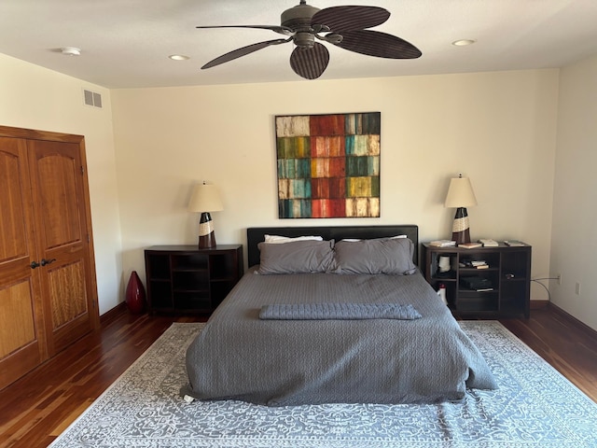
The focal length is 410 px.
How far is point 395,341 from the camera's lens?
102 inches

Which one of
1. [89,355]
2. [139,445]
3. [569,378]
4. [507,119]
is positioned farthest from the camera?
[507,119]

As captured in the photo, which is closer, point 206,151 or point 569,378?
point 569,378

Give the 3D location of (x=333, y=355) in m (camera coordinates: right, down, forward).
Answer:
(0.22, 0.84, 2.59)

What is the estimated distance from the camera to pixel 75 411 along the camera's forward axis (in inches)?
105

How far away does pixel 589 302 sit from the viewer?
3.67 meters

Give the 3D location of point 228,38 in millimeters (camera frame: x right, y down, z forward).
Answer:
(-507, -1334, 2924)

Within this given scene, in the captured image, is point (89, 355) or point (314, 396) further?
point (89, 355)

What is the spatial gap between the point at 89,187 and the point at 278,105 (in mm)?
2127

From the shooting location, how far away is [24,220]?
10.5ft

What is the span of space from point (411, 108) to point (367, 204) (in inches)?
43.9

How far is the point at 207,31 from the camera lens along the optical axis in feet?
9.02

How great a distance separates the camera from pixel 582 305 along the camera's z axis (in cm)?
377

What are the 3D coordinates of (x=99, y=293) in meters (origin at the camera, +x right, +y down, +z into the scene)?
(-2.11, 0.73, 4.29)

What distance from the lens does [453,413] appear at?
2.50 metres

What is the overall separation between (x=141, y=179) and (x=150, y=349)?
199 cm

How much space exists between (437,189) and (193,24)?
2.93m

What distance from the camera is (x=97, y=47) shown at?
3010 millimetres

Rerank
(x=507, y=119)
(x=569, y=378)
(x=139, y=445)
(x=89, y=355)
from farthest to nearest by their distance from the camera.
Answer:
(x=507, y=119) > (x=89, y=355) > (x=569, y=378) > (x=139, y=445)

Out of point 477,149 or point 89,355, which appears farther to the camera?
point 477,149

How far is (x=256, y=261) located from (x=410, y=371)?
233cm

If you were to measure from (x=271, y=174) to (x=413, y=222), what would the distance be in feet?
5.39

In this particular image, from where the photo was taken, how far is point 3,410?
8.84 ft
